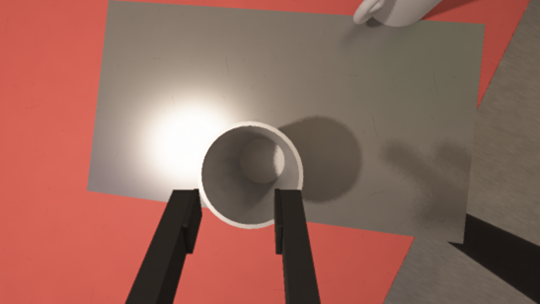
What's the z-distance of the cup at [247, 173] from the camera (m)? Roughly 0.332 meters
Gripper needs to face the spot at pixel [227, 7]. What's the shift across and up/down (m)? 0.032 meters left, 0.045 meters up
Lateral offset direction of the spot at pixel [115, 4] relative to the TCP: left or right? Left
